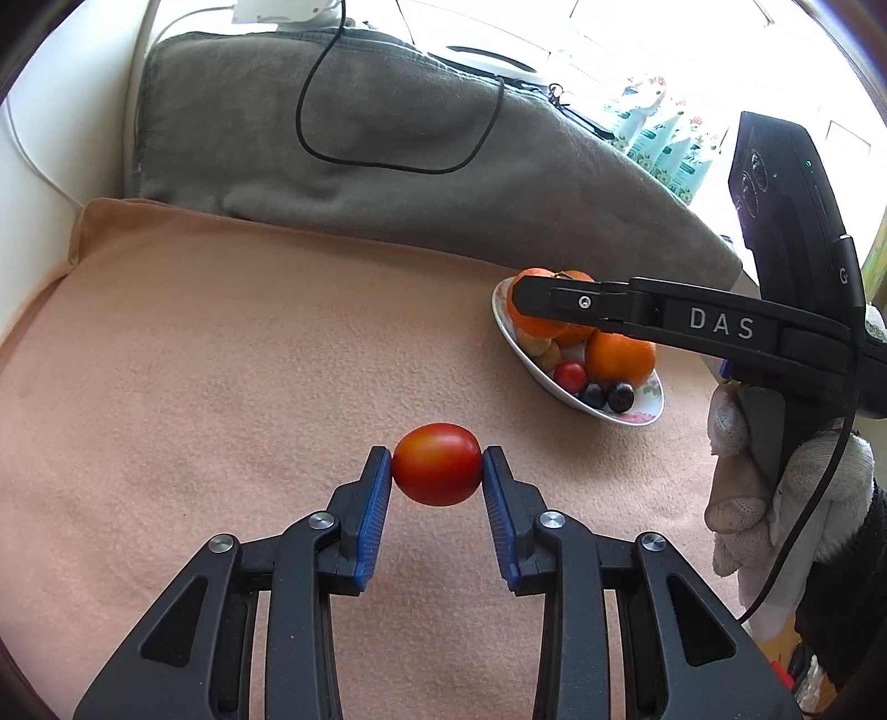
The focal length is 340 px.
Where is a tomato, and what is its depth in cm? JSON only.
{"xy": [436, 464], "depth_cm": 11.0}
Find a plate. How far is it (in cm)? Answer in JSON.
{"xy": [643, 416], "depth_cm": 22.9}
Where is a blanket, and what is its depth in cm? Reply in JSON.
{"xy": [221, 360], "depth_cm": 17.1}
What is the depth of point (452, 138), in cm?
24.1
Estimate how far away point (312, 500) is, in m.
0.14
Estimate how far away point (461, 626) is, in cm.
11.6
